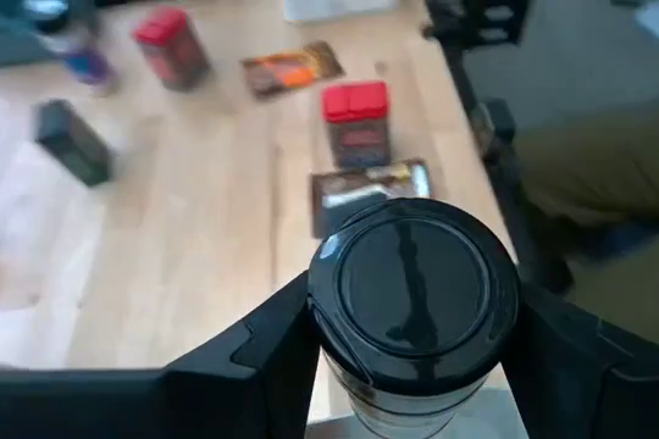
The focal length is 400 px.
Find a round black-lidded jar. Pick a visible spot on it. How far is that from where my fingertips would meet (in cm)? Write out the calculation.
Where the fingertips would meet: at (400, 292), depth ≈ 11.0 cm
Round black-lidded jar: at (414, 279), depth ≈ 8.1 cm
Forward = object depth - fingertip depth = 8.1 - 11.0 = -2.9 cm
Right of the fingertips ≈ 0.0 cm
Down from the fingertips ≈ -0.8 cm
Total distance = √(forward² + right² + down²) = √((-2.9)² + 0.0² + (-0.8)²) = 3.0 cm
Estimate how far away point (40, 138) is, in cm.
38.7
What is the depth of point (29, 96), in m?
0.55
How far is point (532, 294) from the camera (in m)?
0.09
